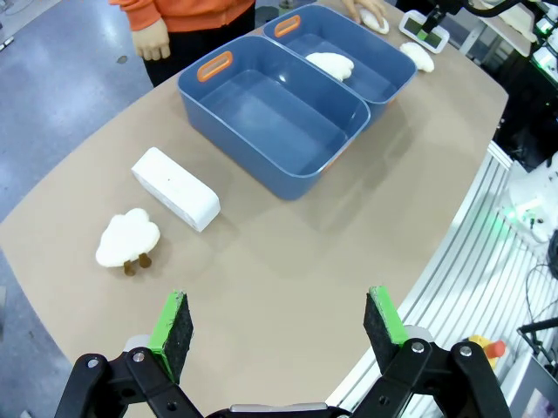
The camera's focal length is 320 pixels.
In this image, the depth of the spot at pixel 402,376 is roughly 0.08 m.
The spot at pixel 309,202 lies at a distance from the spot at pixel 402,376 of about 0.44 m.
The spot at pixel 274,166 is at a depth of 0.43 m.
The spot at pixel 283,144 appears at a camera distance of 0.54 m.
